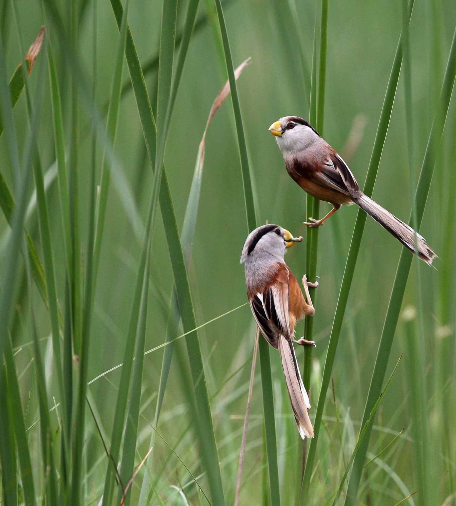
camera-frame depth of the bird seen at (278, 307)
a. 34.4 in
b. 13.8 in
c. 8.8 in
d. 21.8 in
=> d.
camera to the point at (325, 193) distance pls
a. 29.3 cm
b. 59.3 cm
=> b.
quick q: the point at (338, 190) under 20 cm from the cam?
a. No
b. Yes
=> a.
